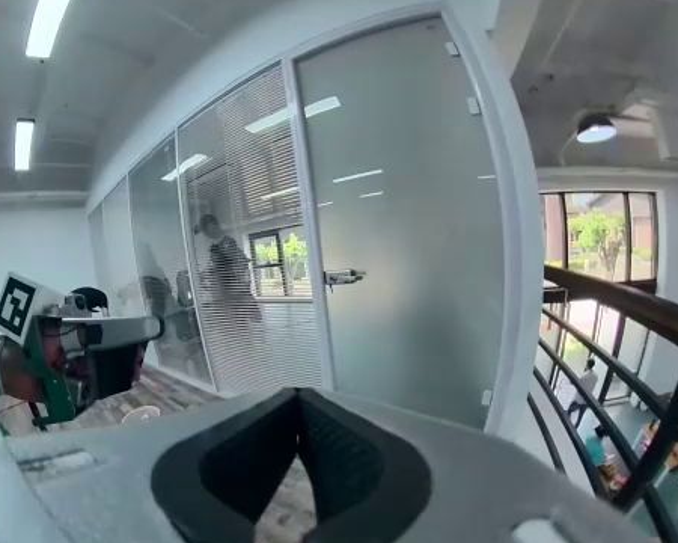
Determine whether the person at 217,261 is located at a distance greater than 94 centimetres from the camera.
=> Yes
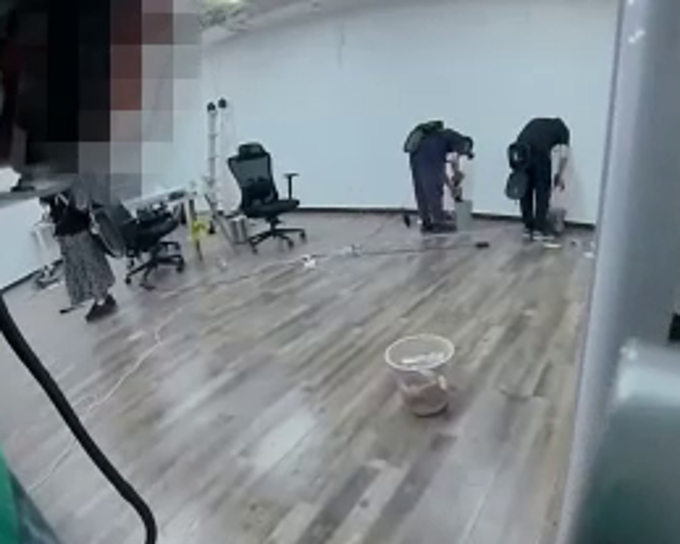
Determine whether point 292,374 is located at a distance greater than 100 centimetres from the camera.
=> Yes
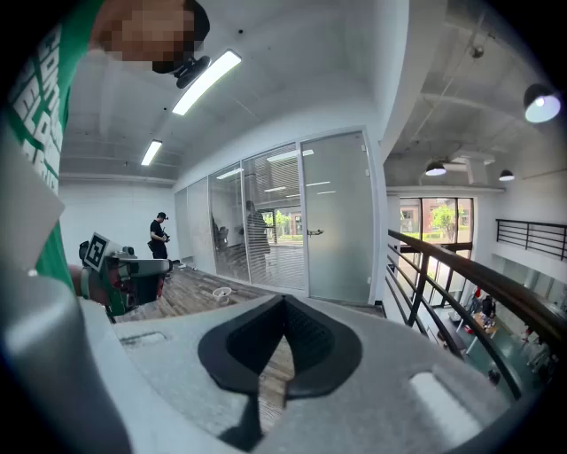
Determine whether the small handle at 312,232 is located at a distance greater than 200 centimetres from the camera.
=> No
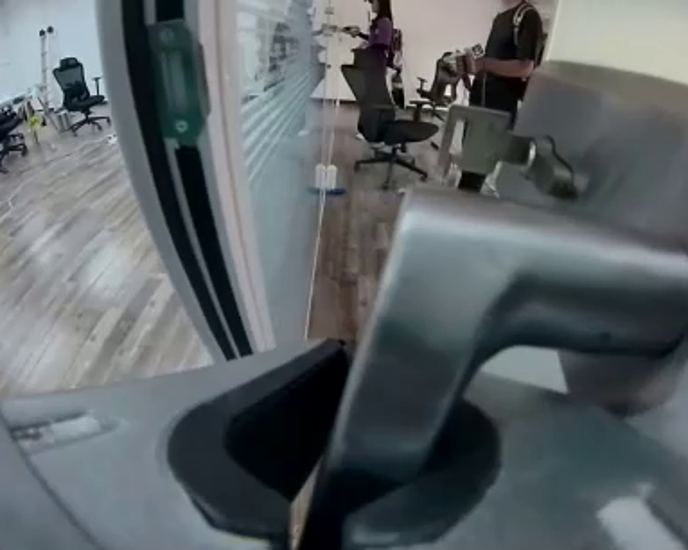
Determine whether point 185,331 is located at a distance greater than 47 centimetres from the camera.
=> Yes
